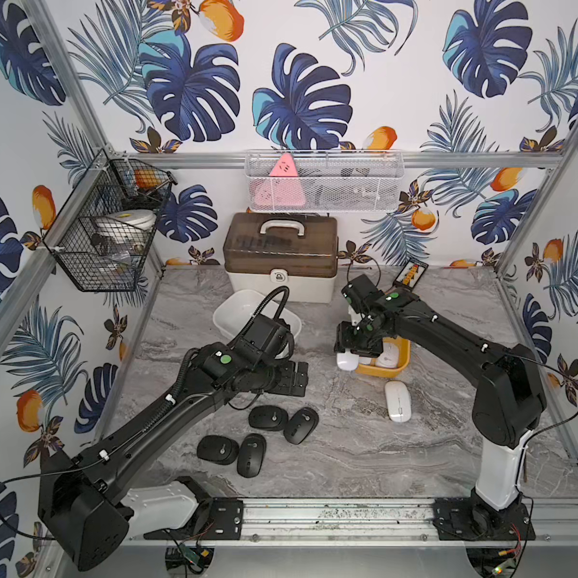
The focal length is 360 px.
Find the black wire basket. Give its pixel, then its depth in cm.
(101, 242), 95.7 cm
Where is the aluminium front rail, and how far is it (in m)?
(267, 521), 0.772 m
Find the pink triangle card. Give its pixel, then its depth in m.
(282, 189), 0.885 m
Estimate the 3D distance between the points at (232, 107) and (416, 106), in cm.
44.1
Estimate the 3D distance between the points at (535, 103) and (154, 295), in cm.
120.8
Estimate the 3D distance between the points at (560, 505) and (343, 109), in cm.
103.1
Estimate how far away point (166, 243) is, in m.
1.199
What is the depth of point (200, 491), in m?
0.680
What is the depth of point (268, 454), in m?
0.855
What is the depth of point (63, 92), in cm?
80.7
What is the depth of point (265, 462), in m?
0.835
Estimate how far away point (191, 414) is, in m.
0.486
